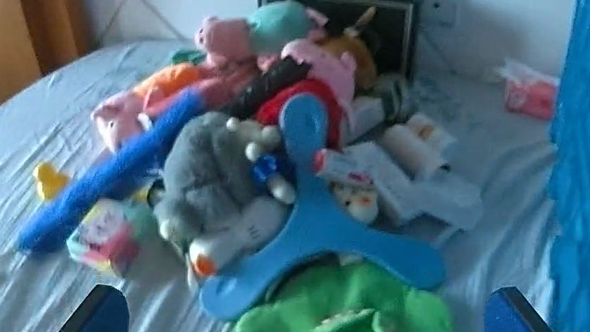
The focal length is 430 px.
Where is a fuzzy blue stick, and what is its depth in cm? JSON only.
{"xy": [56, 227], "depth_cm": 42.5}
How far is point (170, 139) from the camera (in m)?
0.447
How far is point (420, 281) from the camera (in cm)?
38.9
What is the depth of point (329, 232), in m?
0.412
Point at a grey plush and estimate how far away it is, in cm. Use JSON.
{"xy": [208, 176], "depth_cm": 40.4}
